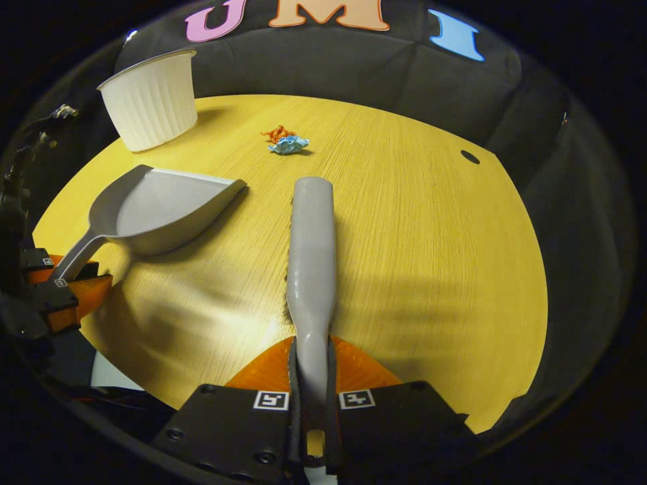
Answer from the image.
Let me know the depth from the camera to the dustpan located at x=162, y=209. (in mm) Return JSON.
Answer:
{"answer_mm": 223}
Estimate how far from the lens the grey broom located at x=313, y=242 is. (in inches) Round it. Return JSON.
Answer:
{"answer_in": 6}
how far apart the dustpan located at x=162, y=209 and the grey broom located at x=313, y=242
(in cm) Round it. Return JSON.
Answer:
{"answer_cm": 22}
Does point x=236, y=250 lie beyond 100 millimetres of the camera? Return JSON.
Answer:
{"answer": true}
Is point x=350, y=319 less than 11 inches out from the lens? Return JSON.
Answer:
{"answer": true}
